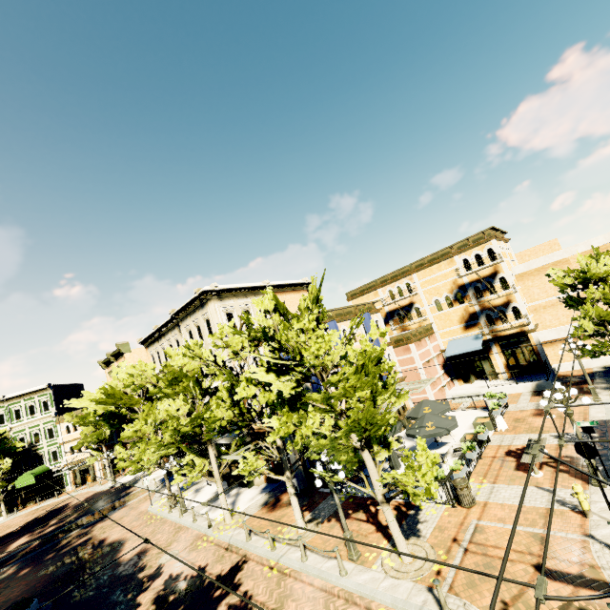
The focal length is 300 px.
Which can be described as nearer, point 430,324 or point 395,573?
point 395,573

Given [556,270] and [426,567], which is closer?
[426,567]

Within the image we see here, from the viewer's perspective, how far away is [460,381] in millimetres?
27438

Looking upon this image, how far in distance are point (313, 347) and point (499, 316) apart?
881 inches

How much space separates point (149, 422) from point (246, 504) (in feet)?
30.2

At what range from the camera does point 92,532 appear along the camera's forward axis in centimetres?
2269

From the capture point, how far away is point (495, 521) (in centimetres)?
1069

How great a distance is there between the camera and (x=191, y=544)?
53.1 feet

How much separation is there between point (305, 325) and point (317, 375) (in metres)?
2.61

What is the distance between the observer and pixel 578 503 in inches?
404

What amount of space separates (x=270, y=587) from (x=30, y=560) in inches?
847

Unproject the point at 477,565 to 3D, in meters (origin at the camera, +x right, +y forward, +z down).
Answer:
(5.17, 9.17, 7.84)

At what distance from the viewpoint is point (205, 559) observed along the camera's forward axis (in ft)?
47.3

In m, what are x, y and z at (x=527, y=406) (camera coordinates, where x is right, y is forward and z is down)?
(14.23, 19.50, 6.49)

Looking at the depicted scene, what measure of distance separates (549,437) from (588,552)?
7.66 meters

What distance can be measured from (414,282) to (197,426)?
22.5 m

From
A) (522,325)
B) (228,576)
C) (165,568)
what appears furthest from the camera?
(522,325)

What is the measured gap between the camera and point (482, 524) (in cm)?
1074

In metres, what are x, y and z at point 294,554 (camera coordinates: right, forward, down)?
(-0.41, 12.41, 10.14)

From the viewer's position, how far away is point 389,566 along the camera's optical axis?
10180 mm

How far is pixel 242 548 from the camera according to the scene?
46.8 feet

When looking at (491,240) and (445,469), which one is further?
(491,240)

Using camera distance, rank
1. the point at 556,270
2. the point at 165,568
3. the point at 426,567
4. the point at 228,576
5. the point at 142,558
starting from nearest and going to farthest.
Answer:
the point at 426,567 → the point at 228,576 → the point at 165,568 → the point at 142,558 → the point at 556,270
